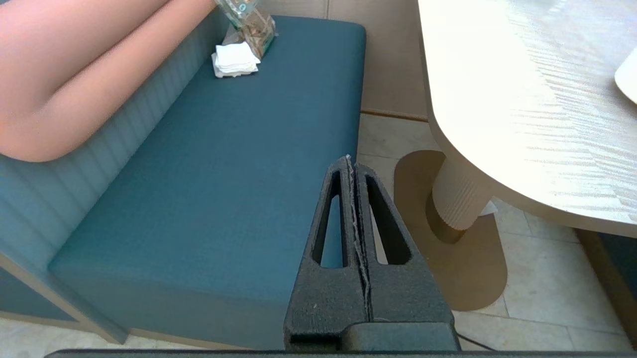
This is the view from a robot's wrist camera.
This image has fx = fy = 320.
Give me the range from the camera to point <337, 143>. 86.0 centimetres
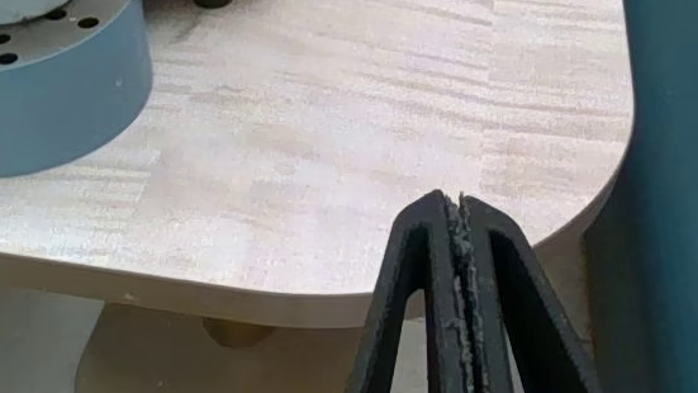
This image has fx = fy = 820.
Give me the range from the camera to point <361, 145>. 33.4 centimetres
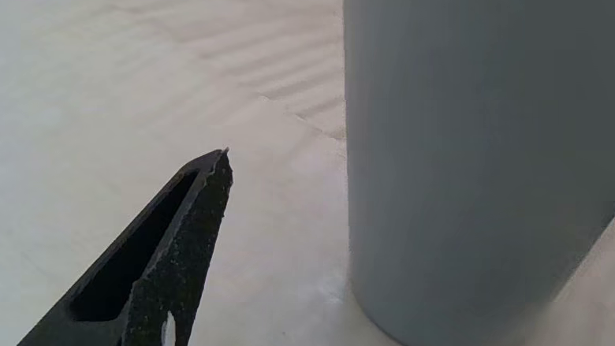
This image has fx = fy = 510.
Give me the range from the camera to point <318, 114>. 24.5 centimetres
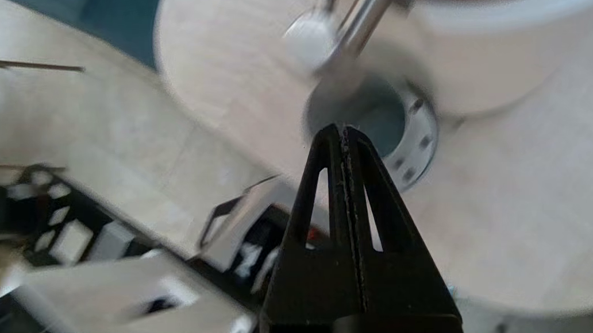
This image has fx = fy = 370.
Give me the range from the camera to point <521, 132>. 34.3 centimetres
